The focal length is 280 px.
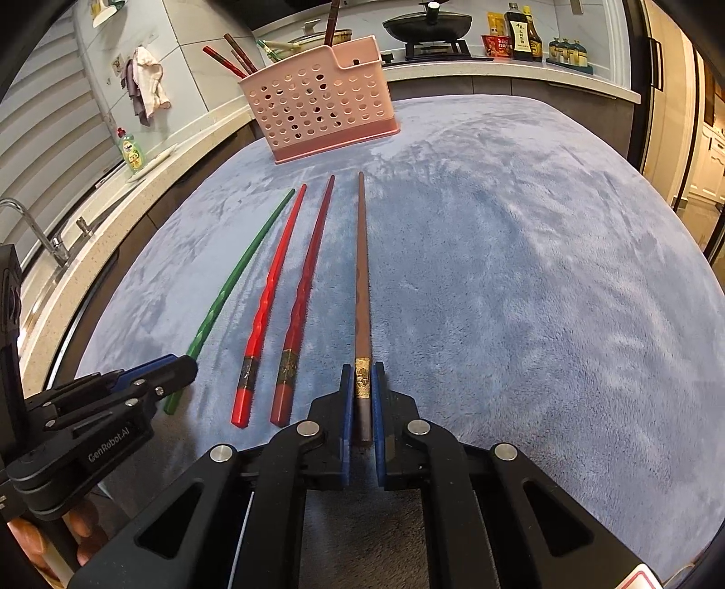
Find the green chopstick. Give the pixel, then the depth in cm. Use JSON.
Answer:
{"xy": [239, 272], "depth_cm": 20.6}

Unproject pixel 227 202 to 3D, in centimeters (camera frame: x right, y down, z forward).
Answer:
(-17.9, -13.4, 32.0)

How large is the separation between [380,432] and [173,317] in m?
0.209

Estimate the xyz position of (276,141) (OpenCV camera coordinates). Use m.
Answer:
(-0.124, -0.230, 0.334)

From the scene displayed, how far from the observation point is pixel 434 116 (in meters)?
0.337

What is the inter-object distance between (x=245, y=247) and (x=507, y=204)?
214mm

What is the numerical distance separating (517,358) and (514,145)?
9.62 inches

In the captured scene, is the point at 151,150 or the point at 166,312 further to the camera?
the point at 151,150

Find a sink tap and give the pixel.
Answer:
(37, 230)

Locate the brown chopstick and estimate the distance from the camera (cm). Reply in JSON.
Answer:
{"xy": [362, 272], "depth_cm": 16.4}

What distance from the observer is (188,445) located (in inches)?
4.84

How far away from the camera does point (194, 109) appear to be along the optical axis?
2.110ft

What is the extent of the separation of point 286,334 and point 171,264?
0.717ft

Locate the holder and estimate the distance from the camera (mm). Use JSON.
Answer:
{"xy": [316, 108], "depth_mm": 289}

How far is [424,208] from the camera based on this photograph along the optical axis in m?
0.193

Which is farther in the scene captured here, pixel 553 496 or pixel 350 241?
pixel 350 241

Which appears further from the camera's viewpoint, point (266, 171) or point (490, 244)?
point (266, 171)

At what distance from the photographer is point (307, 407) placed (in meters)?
0.123

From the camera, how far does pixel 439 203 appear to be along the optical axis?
0.192 meters

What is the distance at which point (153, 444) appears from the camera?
12.7cm

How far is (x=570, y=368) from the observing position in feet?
0.320
